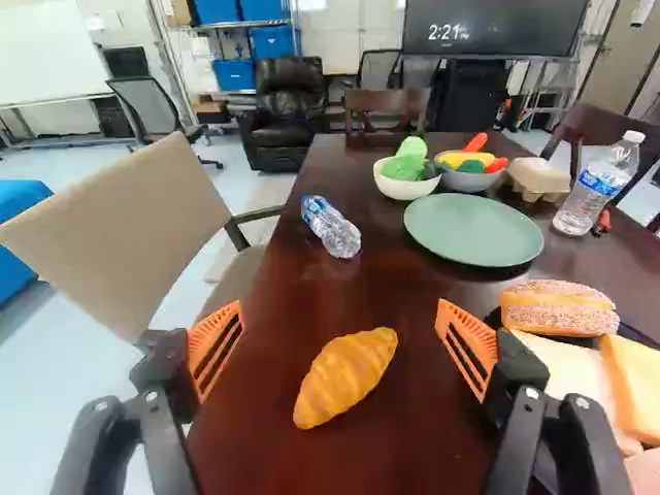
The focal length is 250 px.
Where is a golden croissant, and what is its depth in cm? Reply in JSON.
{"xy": [344, 378], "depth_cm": 24.0}
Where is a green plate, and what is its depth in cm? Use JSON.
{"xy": [475, 228], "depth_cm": 49.8}
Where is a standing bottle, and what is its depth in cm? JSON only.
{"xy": [601, 184], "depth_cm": 41.5}
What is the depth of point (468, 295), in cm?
37.0
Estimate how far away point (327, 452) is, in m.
0.226
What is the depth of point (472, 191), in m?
0.608
